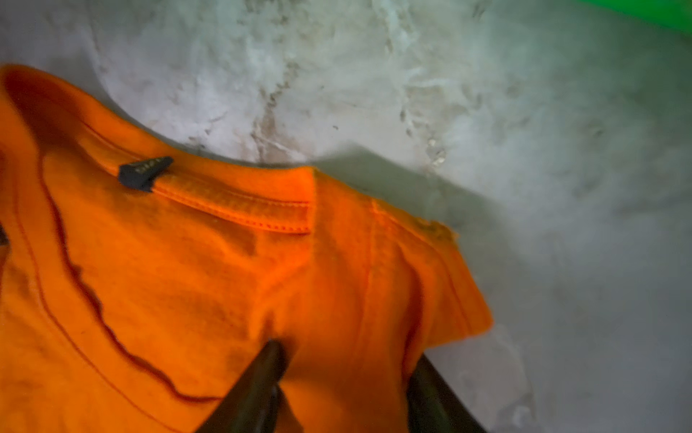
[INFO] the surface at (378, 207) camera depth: 0.09 m
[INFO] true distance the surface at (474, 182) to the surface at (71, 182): 0.17 m
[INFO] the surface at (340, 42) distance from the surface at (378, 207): 0.06 m
